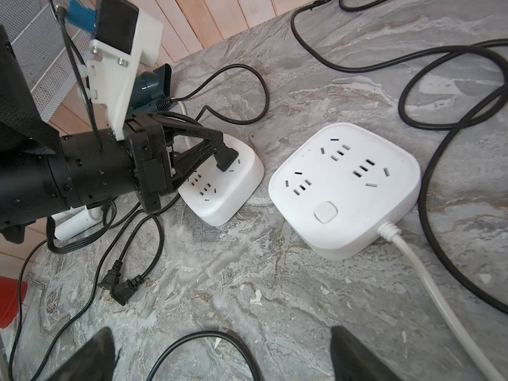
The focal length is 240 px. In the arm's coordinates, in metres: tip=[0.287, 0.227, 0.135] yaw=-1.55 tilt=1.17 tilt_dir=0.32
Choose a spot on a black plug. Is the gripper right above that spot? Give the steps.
Black plug: at (227, 162)
Going straight down, the gripper lands at: (315, 362)
Offset right in the image ~ -0.049 m
Offset up in the image ~ 0.182 m
Image right, in the arm's axes = (cos(yaw), sin(yaw)) = (cos(-1.55), sin(-1.55)) = (0.021, -1.000)
Image up, in the arm's axes = (-sin(yaw), cos(yaw)) = (1.000, 0.021)
Move = offset right * image right + offset up * image up = -0.049 * (0.021, -1.000) + 0.182 * (1.000, 0.021) = (0.181, 0.053) m
New position = tip + move = (0.287, 0.227) + (0.181, 0.053) = (0.468, 0.280) m
Distance to move = sqrt(0.181**2 + 0.053**2) = 0.189 m
Lined up (within 0.02 m)? 0.189 >= 0.02, so no
